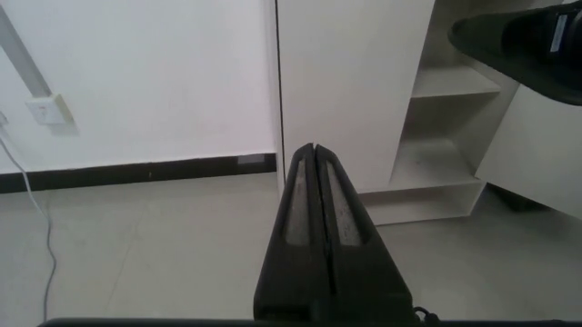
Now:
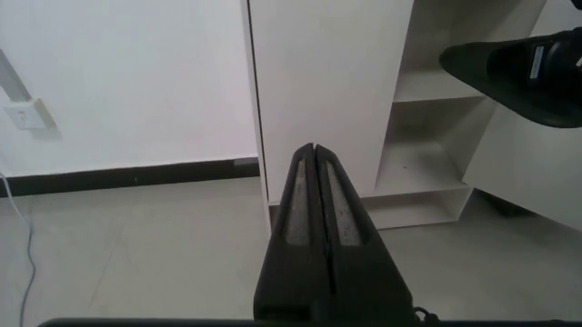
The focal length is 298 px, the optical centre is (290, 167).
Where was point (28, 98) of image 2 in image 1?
[49, 94]
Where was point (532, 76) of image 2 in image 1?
moved
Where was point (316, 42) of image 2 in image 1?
[339, 38]
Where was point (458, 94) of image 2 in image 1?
[474, 90]
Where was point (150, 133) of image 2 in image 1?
[166, 129]
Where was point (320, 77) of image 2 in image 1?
[341, 73]
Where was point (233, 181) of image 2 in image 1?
[246, 176]
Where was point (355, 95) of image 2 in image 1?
[374, 91]
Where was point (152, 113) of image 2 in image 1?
[168, 109]
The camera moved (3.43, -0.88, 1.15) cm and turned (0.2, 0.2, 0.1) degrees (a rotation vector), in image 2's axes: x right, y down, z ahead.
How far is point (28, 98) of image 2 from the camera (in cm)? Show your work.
Match in image 1: (49, 94)
Lens distortion: small
Corrected for the turn = (49, 94) rotated by (-0.2, -0.2, -0.1) degrees = (47, 95)
Parallax in x = 47 - 28 = 19 px
Pixels from centre = 47 - 290 = -243 px
Depth = (focal length * move right - pixels from centre * move ahead) / parallax = (298 * 3.43 - (-243) * 1.15) / 19 = (1022.14 - (-279.45)) / 19 = 1301.59 / 19 = 68.5 cm
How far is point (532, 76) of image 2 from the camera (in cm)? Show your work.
Match in image 1: it moved, so can't triangulate
Depth by eye: about 32.1 cm
